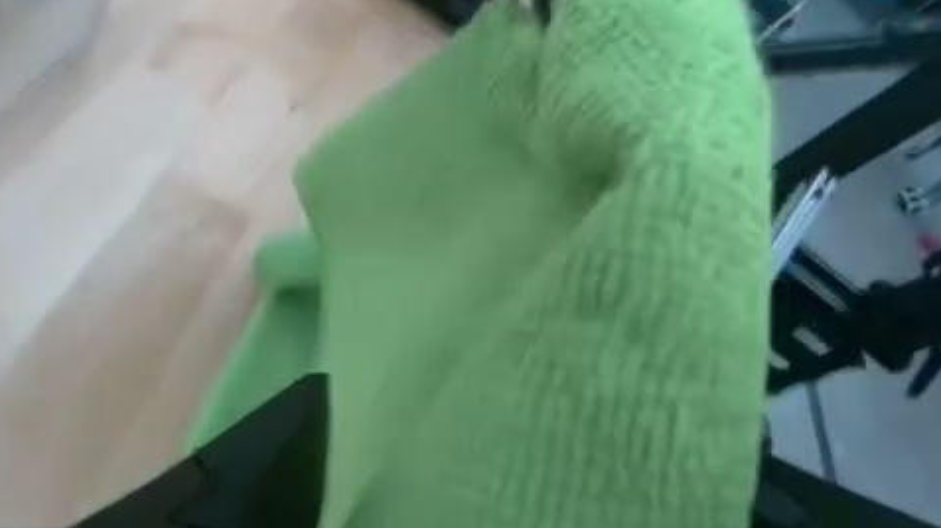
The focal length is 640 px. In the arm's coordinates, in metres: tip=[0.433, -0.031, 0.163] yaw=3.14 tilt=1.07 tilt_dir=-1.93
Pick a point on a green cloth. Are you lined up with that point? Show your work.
Green cloth: at (575, 148)
Spot straight below the gripper: (456, 405)
Error right in the picture ≈ -0.013 m (as if seen from straight overhead; perspective puts the point's pixel right of the landing spot)
Error up in the picture ≈ 0.016 m
Picture right, in the arm's axes = (cos(yaw), sin(yaw)) = (cos(3.14), sin(3.14)) = (-1.000, 0.002)
Picture up, in the arm's axes = (-sin(yaw), cos(yaw)) = (-0.002, -1.000)
Move = error right × picture right + error up × picture up = -0.013 × (-1.000, 0.002) + 0.016 × (-0.002, -1.000) = (0.013, -0.016) m
New position = tip + move = (0.433, -0.031) + (0.013, -0.016) = (0.446, -0.047) m
Distance to move = √(0.013² + (-0.016)²) = 0.021 m
Lined up (within 0.02 m)? 0.021 ≥ 0.02, so no
